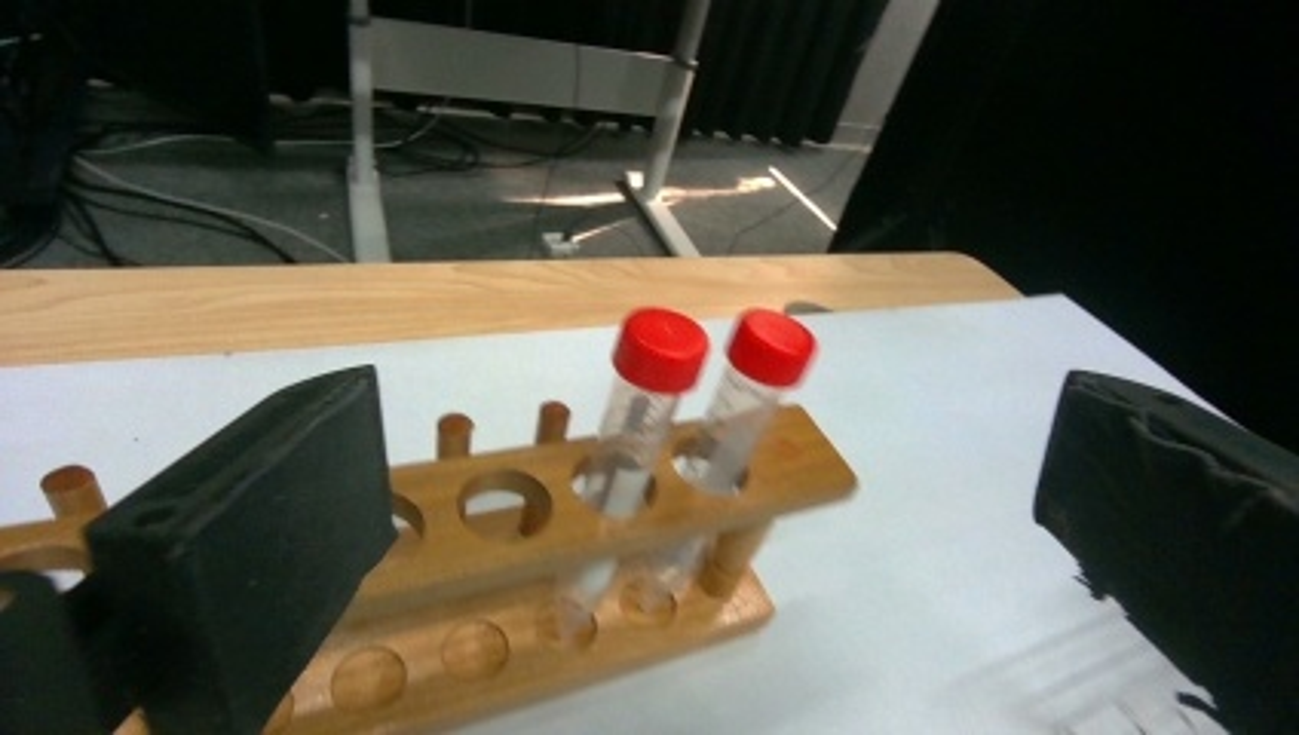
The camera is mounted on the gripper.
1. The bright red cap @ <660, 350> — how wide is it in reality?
Roughly 1.9 cm.
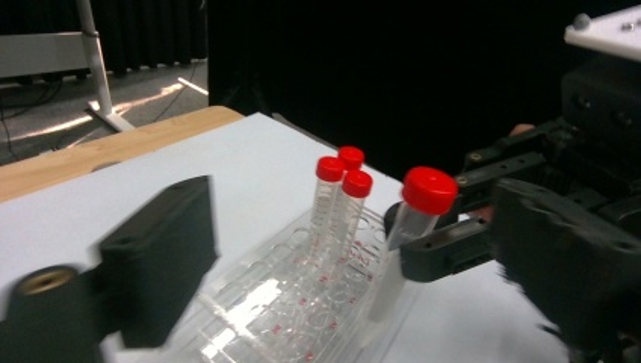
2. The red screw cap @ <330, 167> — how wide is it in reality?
Roughly 1.8 cm.
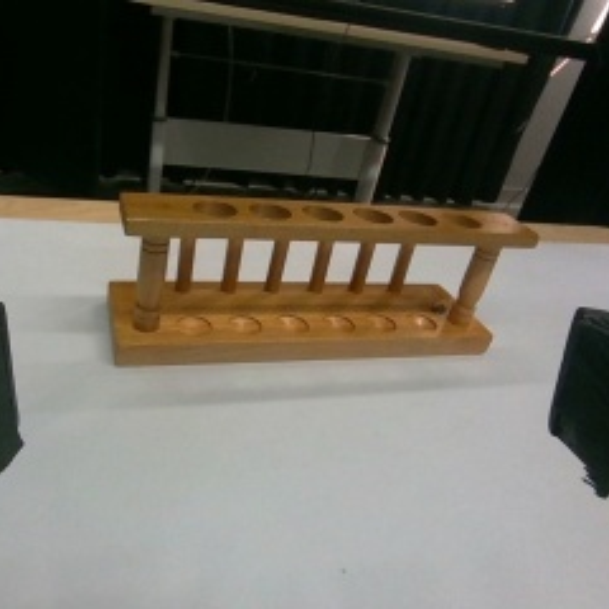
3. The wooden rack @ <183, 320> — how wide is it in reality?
Roughly 9.0 cm.
